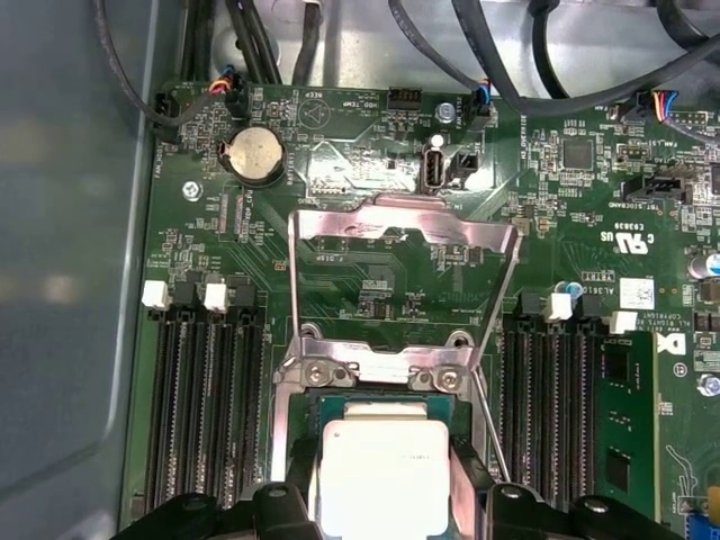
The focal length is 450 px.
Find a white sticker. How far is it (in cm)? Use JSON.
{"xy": [636, 291], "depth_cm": 16.6}
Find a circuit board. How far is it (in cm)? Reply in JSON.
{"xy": [628, 411], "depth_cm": 14.0}
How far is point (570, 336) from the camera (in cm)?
15.8
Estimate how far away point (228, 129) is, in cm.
17.1
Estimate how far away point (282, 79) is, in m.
0.190
